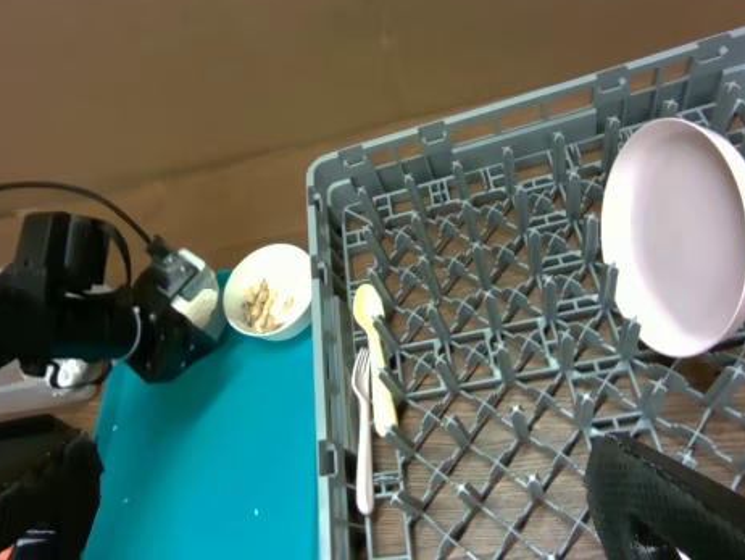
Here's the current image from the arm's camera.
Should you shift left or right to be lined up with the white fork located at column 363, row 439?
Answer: right
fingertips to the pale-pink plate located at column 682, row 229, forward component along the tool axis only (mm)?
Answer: 320
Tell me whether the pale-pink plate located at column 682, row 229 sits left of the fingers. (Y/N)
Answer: N
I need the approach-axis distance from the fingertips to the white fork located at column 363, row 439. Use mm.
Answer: 315
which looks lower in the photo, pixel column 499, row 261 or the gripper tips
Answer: the gripper tips
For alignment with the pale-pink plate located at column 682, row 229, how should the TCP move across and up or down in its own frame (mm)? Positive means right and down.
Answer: 270, 74
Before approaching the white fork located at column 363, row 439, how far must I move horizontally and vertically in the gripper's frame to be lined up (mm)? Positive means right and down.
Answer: 18, 286
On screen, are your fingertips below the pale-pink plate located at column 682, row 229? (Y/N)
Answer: Y
